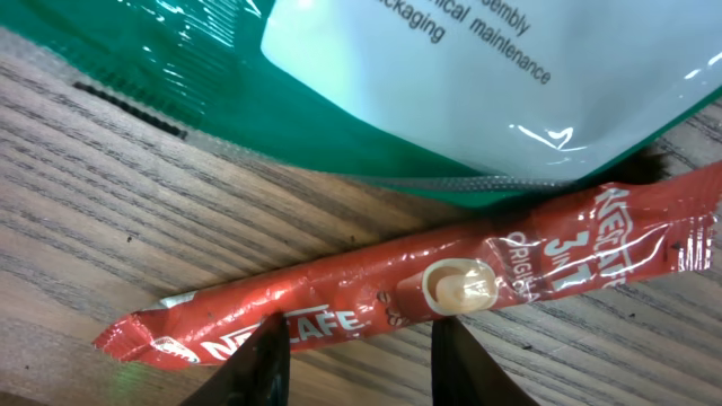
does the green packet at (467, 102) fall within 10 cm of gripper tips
yes

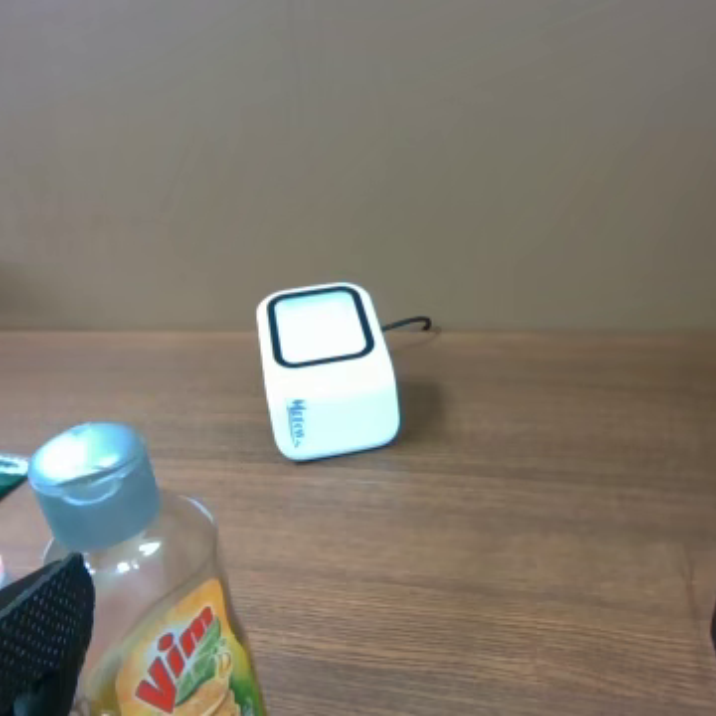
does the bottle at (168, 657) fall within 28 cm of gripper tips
yes

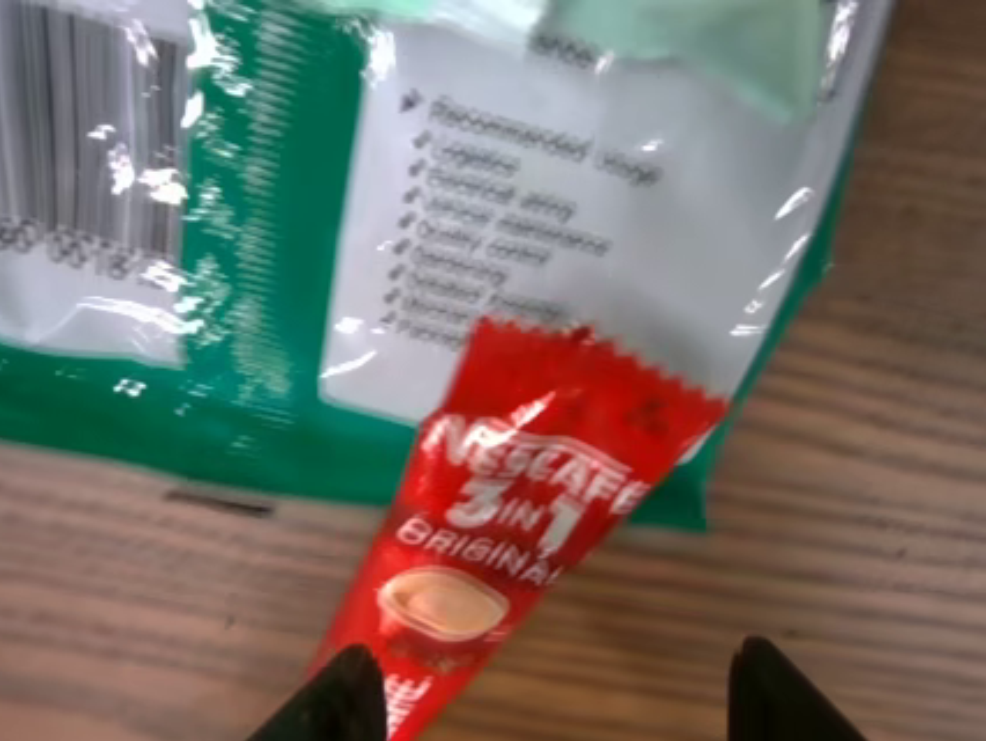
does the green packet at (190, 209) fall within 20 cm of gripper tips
yes

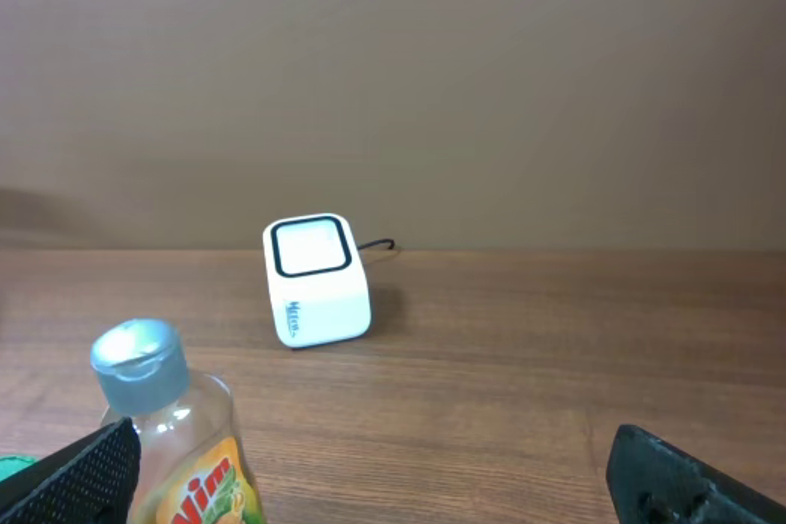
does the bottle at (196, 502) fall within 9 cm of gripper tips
no

